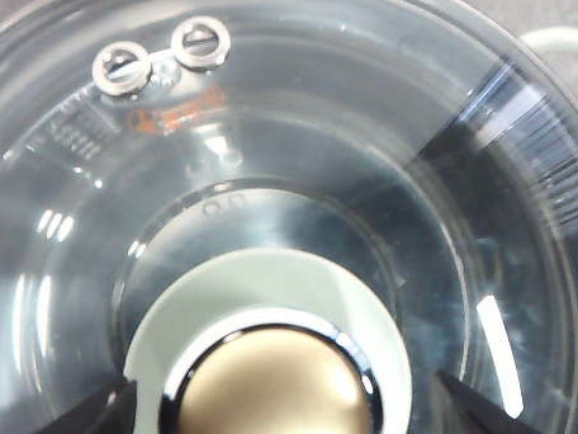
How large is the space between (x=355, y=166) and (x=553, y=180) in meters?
0.09

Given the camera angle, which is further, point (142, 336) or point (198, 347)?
point (142, 336)

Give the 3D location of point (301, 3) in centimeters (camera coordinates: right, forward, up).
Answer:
(0.4, 17.5, 6.3)

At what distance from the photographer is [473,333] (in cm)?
25.9

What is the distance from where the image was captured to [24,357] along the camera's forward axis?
0.740ft

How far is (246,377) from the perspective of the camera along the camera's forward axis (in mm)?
114

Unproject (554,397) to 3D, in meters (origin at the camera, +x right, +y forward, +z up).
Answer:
(0.094, 0.201, -0.064)

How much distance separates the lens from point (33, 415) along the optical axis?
22.4cm

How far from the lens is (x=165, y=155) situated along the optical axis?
24.1 cm

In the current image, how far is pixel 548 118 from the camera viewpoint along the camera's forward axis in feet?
0.59

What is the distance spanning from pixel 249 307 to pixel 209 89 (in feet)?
0.35

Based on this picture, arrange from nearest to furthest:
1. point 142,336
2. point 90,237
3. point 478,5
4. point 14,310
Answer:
1. point 142,336
2. point 14,310
3. point 90,237
4. point 478,5

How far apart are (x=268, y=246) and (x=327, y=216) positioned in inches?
1.25

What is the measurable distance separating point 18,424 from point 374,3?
7.63 inches

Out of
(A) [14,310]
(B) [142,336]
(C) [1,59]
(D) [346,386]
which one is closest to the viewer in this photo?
(D) [346,386]

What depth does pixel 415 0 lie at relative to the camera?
17.3 centimetres

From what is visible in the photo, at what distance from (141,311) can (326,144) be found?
0.11 meters

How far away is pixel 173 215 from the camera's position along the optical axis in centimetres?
26.8

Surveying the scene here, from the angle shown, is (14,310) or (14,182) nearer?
(14,182)

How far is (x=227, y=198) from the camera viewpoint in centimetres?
27.0

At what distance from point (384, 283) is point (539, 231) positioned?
0.09m

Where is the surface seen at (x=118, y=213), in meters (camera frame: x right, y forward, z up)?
(-0.073, 0.249, 0.001)
